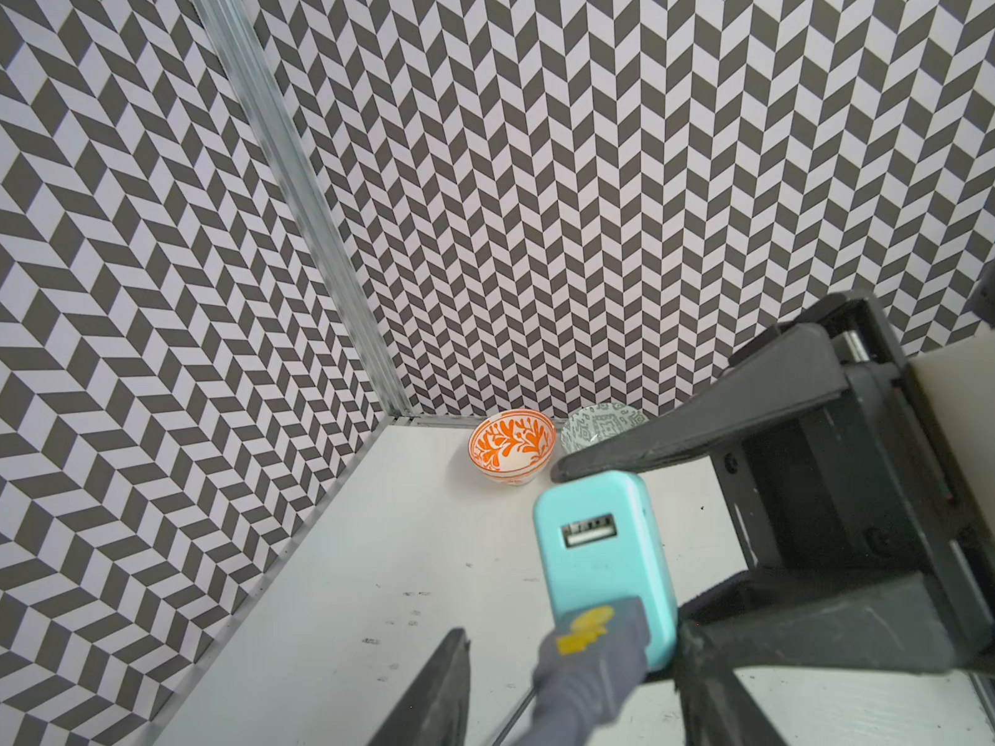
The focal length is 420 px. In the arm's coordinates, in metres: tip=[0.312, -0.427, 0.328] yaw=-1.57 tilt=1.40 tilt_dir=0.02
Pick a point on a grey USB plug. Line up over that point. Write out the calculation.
Grey USB plug: at (591, 659)
Going straight down, the gripper lands at: (554, 638)
Offset right in the picture: about 0.010 m
Offset up in the picture: about -0.013 m
Picture right, in the arm's axes = (cos(yaw), sin(yaw)) = (cos(-1.57), sin(-1.57)) = (0.001, -1.000)
Picture up, in the arm's axes = (-sin(yaw), cos(yaw)) = (1.000, 0.001)
Move = offset right * picture right + offset up * picture up = 0.010 * (0.001, -1.000) + (-0.013) * (1.000, 0.001) = (-0.013, -0.010) m
New position = tip + move = (0.312, -0.427) + (-0.013, -0.010) = (0.299, -0.437) m
Distance to move = sqrt((-0.013)^2 + (-0.010)^2) = 0.016 m
Lined up before the move (within 0.02 m)? 0.016 < 0.02, so yes
